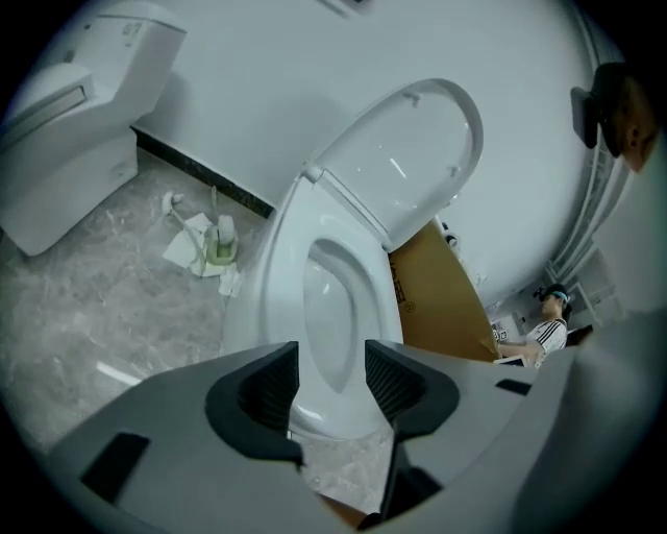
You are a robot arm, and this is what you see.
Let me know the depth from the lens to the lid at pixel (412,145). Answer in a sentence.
In camera coordinates, the lid at pixel (412,145) has a depth of 35.4 cm.

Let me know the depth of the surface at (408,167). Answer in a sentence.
In camera coordinates, the surface at (408,167) has a depth of 39.7 cm.

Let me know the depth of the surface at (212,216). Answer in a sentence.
In camera coordinates, the surface at (212,216) has a depth of 59.5 cm.

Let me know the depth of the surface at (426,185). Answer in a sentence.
In camera coordinates, the surface at (426,185) has a depth of 43.4 cm.

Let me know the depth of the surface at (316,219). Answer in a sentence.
In camera coordinates, the surface at (316,219) has a depth of 31.5 cm.

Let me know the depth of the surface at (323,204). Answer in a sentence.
In camera coordinates, the surface at (323,204) has a depth of 35.9 cm.

